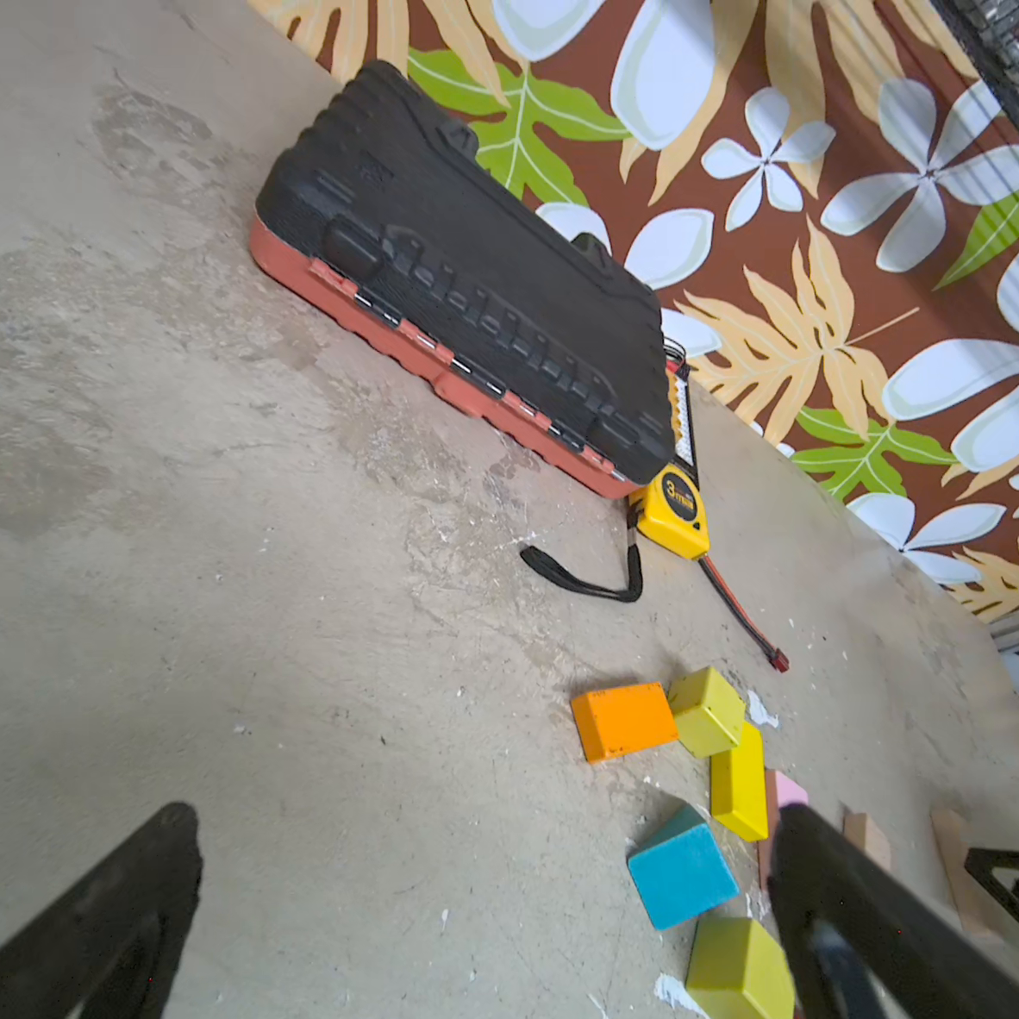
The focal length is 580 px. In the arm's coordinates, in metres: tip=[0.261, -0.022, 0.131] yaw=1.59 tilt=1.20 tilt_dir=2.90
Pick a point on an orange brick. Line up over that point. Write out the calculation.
Orange brick: pixel (623, 720)
Spot straight below the gripper: (244, 915)
Error right in the picture ≈ 0.159 m
Error up in the picture ≈ 0.080 m
Picture right, in the arm's axes = (cos(yaw), sin(yaw)) = (cos(1.59), sin(1.59)) = (-0.019, 1.000)
Picture up, in the arm's axes = (-sin(yaw), cos(yaw)) = (-1.000, -0.019)
Move = error right * picture right + error up * picture up = 0.159 * (-0.019, 1.000) + 0.080 * (-1.000, -0.019) = (-0.083, 0.157) m
New position = tip + move = (0.261, -0.022) + (-0.083, 0.157) = (0.178, 0.135) m
Length of the move = sqrt((-0.083)^2 + 0.157^2) = 0.178 m
Lined up already (within 0.02 m)? 0.178 >= 0.02, so no
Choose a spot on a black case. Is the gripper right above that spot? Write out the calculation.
Black case: pixel (377, 199)
Spot straight below the gripper: (244, 915)
Error right in the picture ≈ -0.021 m (measured in the arm's xy plane; from this camera angle, the point appears right of the landing spot)
Error up in the picture ≈ 0.280 m
Picture right, in the arm's axes = (cos(yaw), sin(yaw)) = (cos(1.59), sin(1.59)) = (-0.019, 1.000)
Picture up, in the arm's axes = (-sin(yaw), cos(yaw)) = (-1.000, -0.019)
Move = error right * picture right + error up * picture up = -0.021 * (-0.019, 1.000) + 0.280 * (-1.000, -0.019) = (-0.280, -0.026) m
New position = tip + move = (0.261, -0.022) + (-0.280, -0.026) = (-0.019, -0.048) m
Length of the move = sqrt((-0.280)^2 + (-0.026)^2) = 0.281 m
Lined up (within 0.02 m)? 0.281 >= 0.02, so no
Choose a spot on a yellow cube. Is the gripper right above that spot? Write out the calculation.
Yellow cube: pixel (709, 713)
Spot straight below the gripper: (244, 915)
Error right in the picture ≈ 0.209 m
Error up in the picture ≈ 0.089 m
Picture right, in the arm's axes = (cos(yaw), sin(yaw)) = (cos(1.59), sin(1.59)) = (-0.019, 1.000)
Picture up, in the arm's axes = (-sin(yaw), cos(yaw)) = (-1.000, -0.019)
Move = error right * picture right + error up * picture up = 0.209 * (-0.019, 1.000) + 0.089 * (-1.000, -0.019) = (-0.093, 0.207) m
New position = tip + move = (0.261, -0.022) + (-0.093, 0.207) = (0.168, 0.185) m
Length of the move = sqrt((-0.093)^2 + 0.207^2) = 0.227 m
Lined up (within 0.02 m)? 0.227 >= 0.02, so no
